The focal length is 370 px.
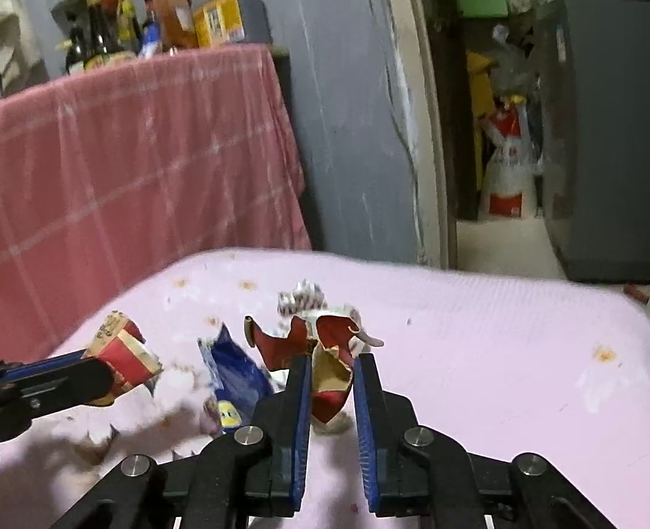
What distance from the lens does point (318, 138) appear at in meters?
0.692

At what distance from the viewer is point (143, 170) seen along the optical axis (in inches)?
15.24

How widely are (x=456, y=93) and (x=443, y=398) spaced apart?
1.363m

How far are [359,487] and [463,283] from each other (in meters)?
0.178

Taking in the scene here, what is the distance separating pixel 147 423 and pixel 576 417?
0.232 metres

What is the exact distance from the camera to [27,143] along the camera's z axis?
0.252m

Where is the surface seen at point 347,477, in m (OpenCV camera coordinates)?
(0.010, 0.095, 0.145)

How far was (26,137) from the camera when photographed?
0.817ft

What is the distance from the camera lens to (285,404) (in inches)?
3.59

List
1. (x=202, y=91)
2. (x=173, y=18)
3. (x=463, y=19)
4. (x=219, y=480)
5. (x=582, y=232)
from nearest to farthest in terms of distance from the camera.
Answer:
(x=219, y=480)
(x=202, y=91)
(x=173, y=18)
(x=582, y=232)
(x=463, y=19)

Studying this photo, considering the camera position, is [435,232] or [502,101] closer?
[435,232]

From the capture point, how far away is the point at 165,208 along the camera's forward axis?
1.398ft

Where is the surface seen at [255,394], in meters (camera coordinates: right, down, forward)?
(-0.034, 0.063, 0.171)

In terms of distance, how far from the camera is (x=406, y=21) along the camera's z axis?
0.519 metres

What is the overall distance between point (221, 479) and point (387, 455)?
0.036 metres

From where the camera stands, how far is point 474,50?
126.6 centimetres

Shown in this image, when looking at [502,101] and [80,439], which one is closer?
[80,439]

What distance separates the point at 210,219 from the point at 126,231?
0.138 metres

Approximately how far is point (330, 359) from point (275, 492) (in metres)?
0.057

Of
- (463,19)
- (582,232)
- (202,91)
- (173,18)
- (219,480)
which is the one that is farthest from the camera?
(463,19)

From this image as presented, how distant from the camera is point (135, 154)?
373 millimetres

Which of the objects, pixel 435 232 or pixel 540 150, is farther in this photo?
pixel 540 150

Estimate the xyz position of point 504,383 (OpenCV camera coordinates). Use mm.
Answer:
(94, 62, 170)
